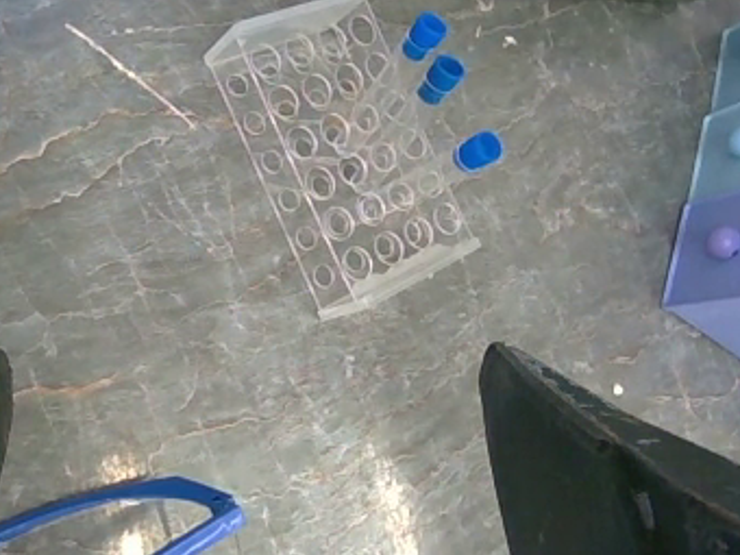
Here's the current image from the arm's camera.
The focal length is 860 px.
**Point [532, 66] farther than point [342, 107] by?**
Approximately 4.9 inches.

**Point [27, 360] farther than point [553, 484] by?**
Approximately 7.6 inches.

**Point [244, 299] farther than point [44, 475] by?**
Approximately 2.4 inches.

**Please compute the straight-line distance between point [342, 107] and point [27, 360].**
Approximately 6.7 inches.

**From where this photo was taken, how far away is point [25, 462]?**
Approximately 12.0 inches.

